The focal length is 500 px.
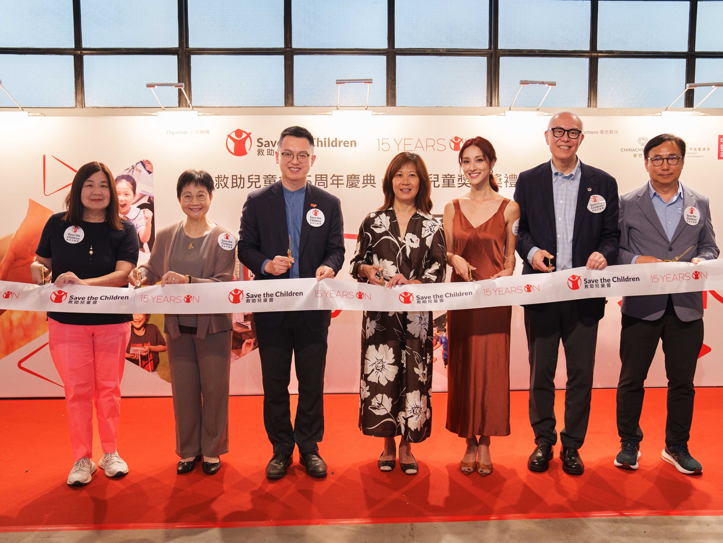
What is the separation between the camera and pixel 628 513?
2.53 m

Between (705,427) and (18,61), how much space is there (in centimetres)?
705

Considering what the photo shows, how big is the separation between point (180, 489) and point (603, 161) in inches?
177

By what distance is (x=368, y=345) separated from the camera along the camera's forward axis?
2.92 metres

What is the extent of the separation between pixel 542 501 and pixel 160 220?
3891mm

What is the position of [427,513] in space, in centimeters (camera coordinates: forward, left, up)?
(255, -34, -125)

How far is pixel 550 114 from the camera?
473 centimetres

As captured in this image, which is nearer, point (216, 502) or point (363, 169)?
point (216, 502)

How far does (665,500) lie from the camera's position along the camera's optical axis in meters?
2.66

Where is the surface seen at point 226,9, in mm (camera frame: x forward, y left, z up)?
(5001, 1361, 2636)

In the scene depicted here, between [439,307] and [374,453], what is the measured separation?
120 cm

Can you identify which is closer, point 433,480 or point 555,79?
point 433,480

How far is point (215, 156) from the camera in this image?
15.3ft

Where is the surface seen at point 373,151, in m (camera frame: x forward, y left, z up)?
(4.69, -0.11, 1.14)

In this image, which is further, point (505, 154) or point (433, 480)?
point (505, 154)

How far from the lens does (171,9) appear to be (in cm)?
498

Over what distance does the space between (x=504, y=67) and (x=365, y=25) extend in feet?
4.88

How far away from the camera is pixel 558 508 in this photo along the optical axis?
8.48ft

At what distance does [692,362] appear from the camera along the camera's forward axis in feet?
9.87

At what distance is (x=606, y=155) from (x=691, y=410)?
2600 millimetres

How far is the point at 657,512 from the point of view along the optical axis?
2539 mm
